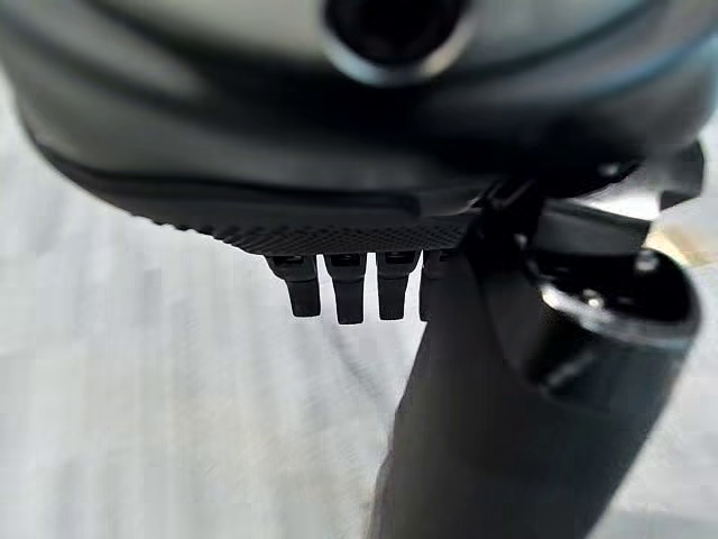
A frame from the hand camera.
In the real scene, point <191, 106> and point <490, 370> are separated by seven centimetres, point to point.
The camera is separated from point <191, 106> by five centimetres.
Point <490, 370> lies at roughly seven centimetres from the camera.
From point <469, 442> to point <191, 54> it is nine centimetres.
